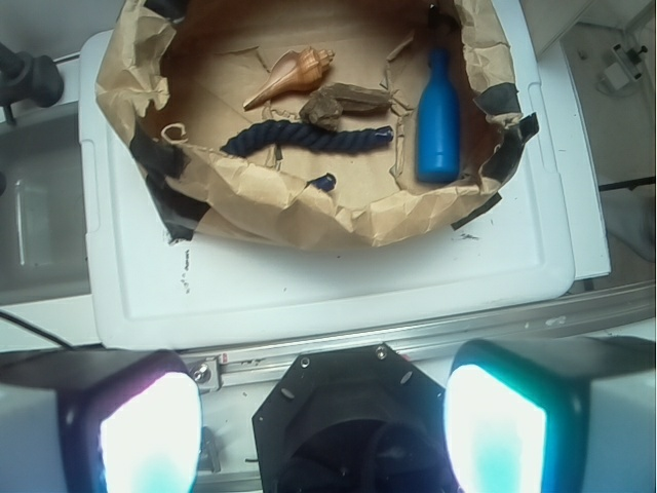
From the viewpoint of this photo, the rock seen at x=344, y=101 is 27.6 centimeters away.
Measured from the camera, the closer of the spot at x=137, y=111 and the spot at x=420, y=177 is the spot at x=137, y=111.
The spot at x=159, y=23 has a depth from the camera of 19.8 centimeters.
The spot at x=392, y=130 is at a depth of 27.2 centimeters.
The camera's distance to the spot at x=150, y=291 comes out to 27.8 centimeters.
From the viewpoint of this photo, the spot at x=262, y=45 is 28.9 centimeters away.
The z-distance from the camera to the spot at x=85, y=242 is 28.4 centimeters.
